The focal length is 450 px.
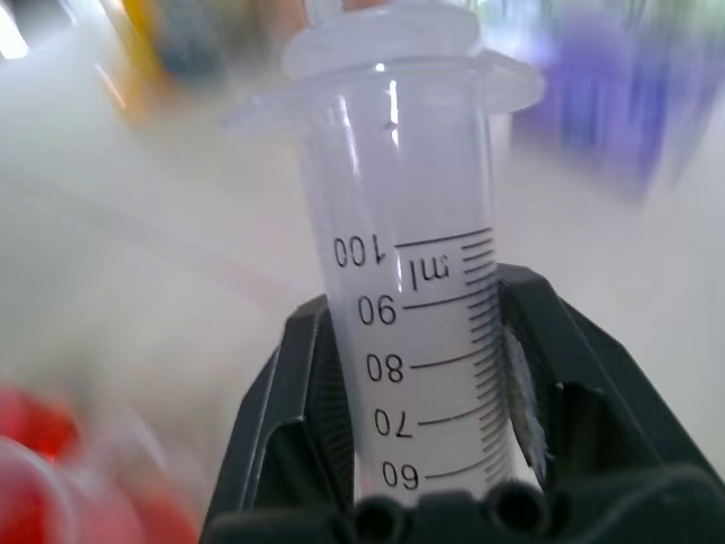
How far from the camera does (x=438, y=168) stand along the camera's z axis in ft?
0.24

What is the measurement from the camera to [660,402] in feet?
0.20

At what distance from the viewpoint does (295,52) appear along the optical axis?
76mm

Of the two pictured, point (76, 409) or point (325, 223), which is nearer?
point (325, 223)

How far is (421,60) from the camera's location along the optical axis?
0.230 ft

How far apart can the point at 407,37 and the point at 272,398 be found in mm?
60

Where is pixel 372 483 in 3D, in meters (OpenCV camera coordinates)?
(0.003, 0.039, 0.082)

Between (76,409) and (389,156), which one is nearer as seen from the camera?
(389,156)

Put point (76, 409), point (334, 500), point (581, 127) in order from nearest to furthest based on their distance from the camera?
point (334, 500) < point (76, 409) < point (581, 127)

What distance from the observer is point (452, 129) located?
0.07 m

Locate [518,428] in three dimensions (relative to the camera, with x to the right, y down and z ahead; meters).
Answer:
(0.029, 0.028, 0.080)

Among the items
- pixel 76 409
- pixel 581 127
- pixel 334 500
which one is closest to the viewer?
pixel 334 500

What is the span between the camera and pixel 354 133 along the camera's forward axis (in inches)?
2.83

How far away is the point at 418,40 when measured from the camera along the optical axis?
72 mm

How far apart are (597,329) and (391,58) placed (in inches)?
2.06

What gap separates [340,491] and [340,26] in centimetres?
7.4

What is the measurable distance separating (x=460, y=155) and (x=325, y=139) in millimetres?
22

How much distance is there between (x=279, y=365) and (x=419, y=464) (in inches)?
1.23

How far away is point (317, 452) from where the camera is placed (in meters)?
0.06

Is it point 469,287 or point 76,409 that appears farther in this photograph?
point 76,409

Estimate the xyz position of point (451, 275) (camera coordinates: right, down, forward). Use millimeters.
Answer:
(15, 1, 73)

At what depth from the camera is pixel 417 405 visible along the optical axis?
0.08m
